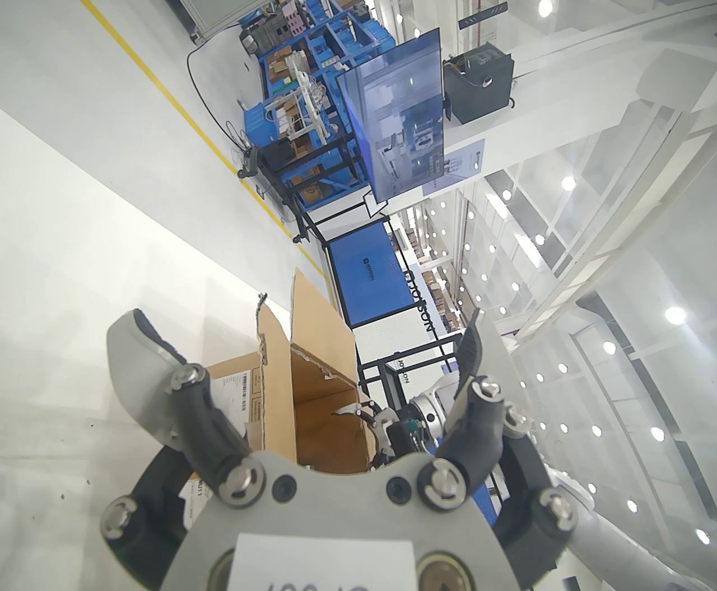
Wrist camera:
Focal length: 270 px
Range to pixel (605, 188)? 351.0 cm
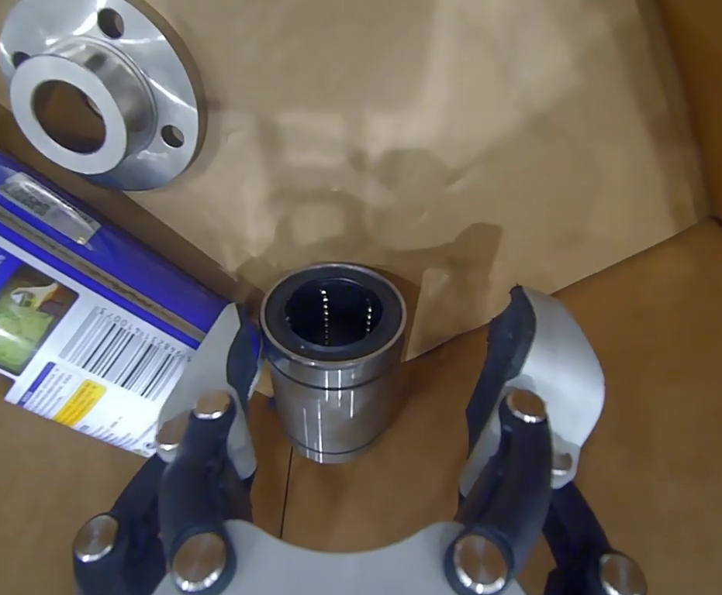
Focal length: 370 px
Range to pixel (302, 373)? 11.3 cm
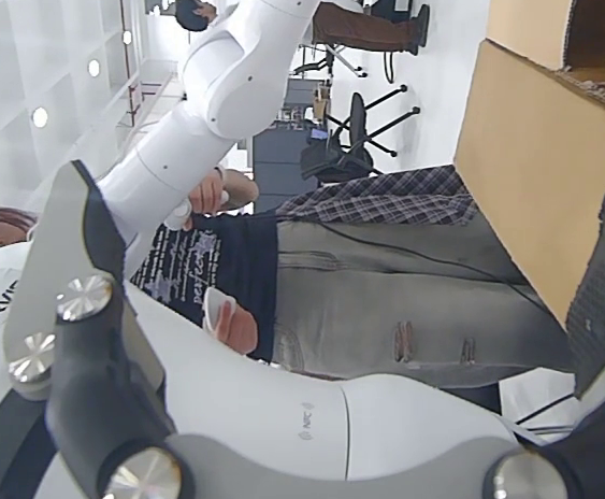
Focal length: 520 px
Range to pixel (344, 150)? 358.1 cm
